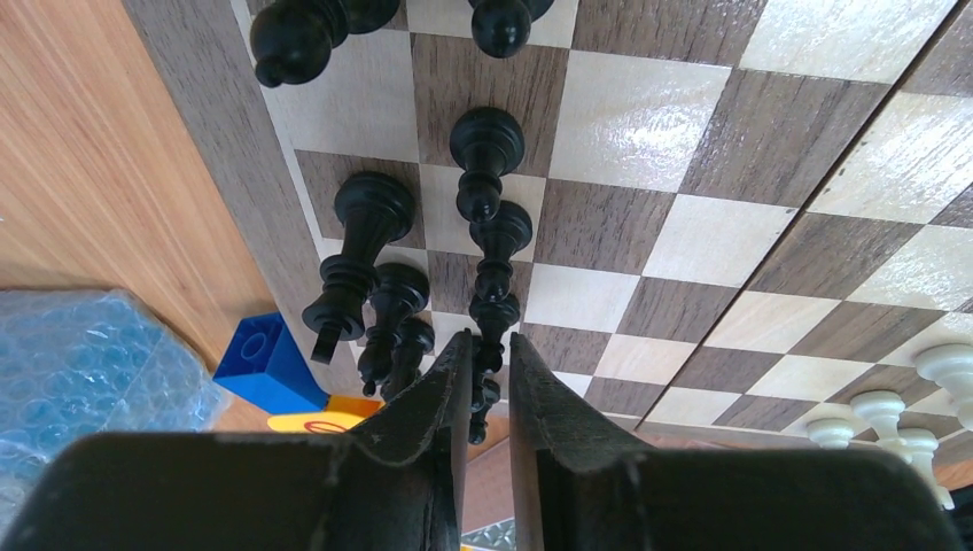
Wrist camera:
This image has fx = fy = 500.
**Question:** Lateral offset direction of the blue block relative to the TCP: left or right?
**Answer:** Left.

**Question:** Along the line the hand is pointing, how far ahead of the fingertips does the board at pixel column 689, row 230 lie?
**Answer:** About 6 mm.

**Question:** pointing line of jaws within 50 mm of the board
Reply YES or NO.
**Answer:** NO.

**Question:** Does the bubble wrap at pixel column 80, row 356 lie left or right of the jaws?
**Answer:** Left.

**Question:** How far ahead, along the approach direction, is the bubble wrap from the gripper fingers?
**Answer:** About 23 mm.

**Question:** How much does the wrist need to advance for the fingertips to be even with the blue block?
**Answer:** About 21 mm.

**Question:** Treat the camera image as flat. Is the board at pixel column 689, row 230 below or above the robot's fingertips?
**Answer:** Above.

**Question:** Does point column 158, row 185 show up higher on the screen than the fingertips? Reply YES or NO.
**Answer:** YES.

